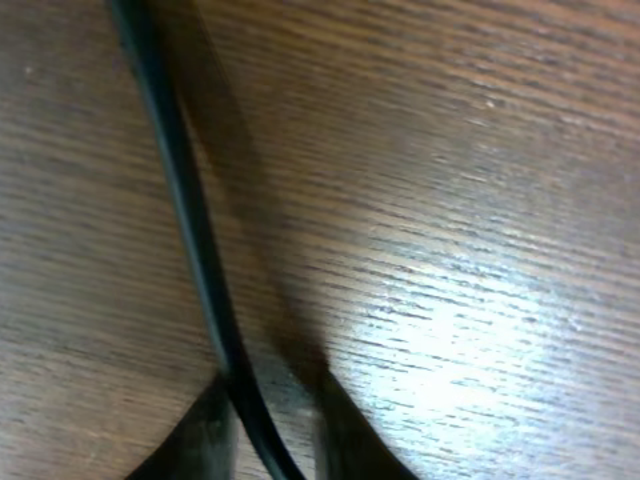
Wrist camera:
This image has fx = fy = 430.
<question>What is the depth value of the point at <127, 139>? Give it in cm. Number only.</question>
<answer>7.5</answer>
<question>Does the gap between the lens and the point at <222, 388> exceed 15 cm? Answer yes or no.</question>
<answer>No</answer>
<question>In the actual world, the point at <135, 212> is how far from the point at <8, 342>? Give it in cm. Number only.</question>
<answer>4.4</answer>
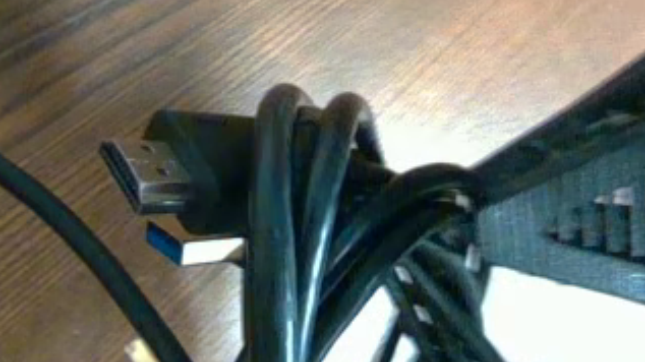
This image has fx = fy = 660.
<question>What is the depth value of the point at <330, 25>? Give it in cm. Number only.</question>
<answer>26.3</answer>
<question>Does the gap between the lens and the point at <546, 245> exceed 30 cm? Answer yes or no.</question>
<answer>No</answer>
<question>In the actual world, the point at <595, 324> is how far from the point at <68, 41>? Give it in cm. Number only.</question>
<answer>28.7</answer>
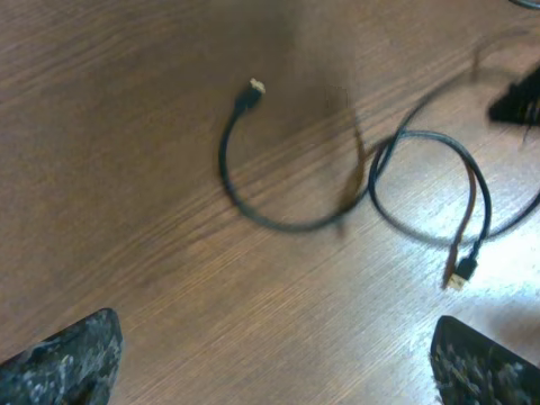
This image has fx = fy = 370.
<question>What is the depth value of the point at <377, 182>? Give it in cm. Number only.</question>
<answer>33.3</answer>
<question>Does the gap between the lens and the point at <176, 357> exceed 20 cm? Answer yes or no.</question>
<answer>Yes</answer>
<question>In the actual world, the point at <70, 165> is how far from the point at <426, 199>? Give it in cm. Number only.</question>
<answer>30.8</answer>
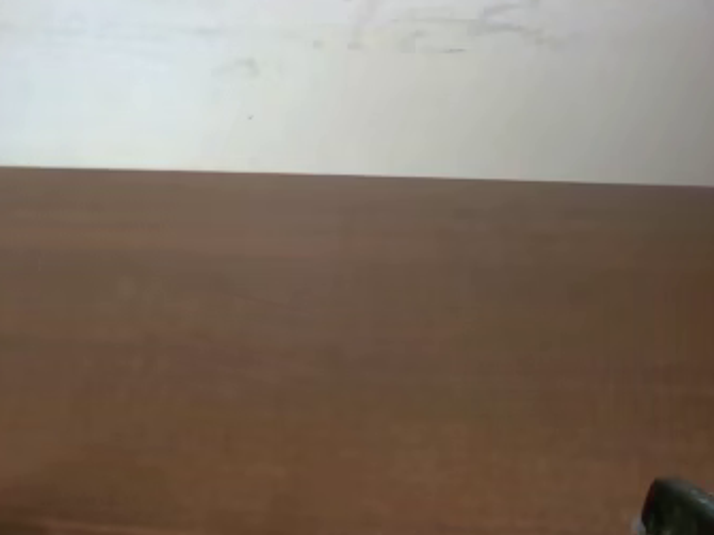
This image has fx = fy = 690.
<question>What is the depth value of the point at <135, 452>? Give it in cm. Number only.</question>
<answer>32.7</answer>
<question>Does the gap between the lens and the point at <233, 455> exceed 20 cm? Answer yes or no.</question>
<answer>Yes</answer>
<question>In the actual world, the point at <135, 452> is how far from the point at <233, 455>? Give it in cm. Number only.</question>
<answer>4.8</answer>
